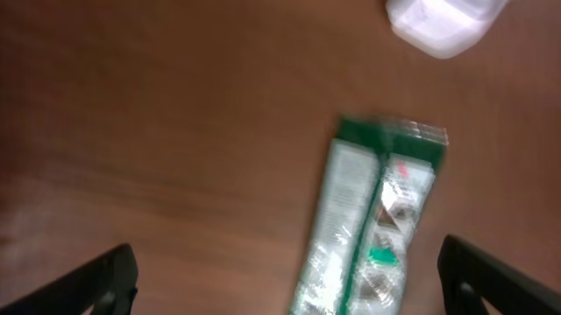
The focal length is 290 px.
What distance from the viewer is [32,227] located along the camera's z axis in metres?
0.315

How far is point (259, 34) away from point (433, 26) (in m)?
0.204

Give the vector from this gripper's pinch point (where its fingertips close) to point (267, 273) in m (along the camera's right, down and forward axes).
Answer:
(-0.016, 0.112, 0.262)

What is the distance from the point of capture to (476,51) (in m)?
0.378

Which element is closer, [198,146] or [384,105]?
[198,146]

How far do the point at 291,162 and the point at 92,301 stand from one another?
0.290 metres

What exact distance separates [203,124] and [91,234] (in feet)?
0.594

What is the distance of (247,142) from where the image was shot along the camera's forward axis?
34.4 cm

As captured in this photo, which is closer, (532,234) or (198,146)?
(198,146)

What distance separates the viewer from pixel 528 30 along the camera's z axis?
38.6 centimetres

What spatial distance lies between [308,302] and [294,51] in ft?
1.035

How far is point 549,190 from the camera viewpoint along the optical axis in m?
0.407

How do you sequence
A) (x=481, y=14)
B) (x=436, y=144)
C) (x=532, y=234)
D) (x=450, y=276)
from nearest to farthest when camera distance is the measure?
(x=450, y=276)
(x=481, y=14)
(x=436, y=144)
(x=532, y=234)

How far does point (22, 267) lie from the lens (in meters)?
0.316

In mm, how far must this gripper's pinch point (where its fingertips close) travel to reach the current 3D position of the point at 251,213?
259

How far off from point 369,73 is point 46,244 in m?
0.432

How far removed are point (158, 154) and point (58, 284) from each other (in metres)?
0.280

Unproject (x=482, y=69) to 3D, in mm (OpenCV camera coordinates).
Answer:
(272, -120, 381)

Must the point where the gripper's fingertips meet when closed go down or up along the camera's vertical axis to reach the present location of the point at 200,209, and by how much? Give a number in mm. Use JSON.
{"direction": "down", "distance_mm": 28}

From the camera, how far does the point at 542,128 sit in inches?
15.72

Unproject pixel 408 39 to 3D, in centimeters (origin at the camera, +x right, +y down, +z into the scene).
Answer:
(16.2, -15.2, 36.1)

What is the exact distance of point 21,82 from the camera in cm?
30.5

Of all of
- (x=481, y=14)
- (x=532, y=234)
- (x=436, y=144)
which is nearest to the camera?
(x=481, y=14)

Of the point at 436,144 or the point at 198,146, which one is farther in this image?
the point at 436,144

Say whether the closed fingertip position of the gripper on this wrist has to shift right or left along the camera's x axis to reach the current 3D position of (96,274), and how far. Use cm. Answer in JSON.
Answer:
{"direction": "left", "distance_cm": 4.8}

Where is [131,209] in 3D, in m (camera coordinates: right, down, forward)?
(-0.174, 0.060, 0.330)

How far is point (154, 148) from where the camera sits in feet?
1.080
